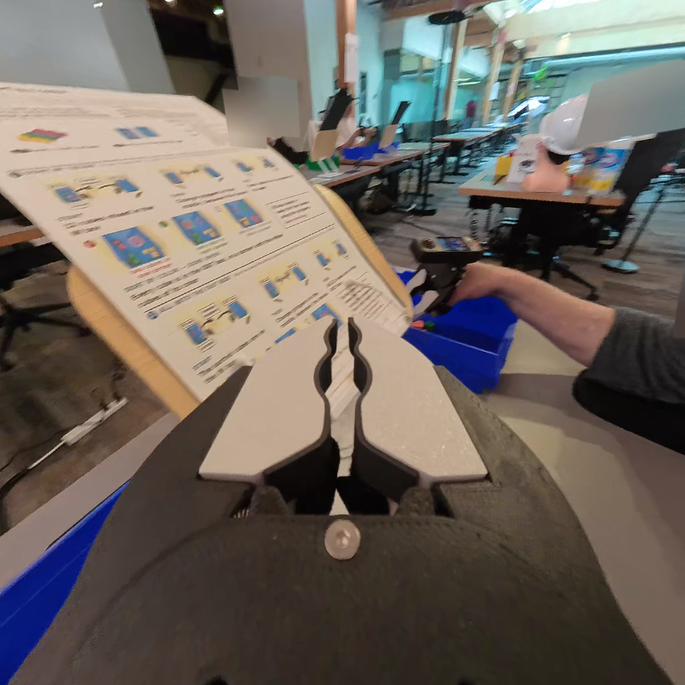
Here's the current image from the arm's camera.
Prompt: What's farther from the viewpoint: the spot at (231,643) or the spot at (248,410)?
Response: spot at (248,410)

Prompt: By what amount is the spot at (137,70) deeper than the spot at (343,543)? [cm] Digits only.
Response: 408.8

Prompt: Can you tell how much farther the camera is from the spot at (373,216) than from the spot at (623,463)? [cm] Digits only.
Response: 371.8

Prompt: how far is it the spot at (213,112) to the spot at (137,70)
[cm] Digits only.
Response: 589.3

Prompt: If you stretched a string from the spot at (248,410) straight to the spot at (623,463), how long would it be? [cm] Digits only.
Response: 54.4

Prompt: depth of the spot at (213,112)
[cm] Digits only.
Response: 39.0

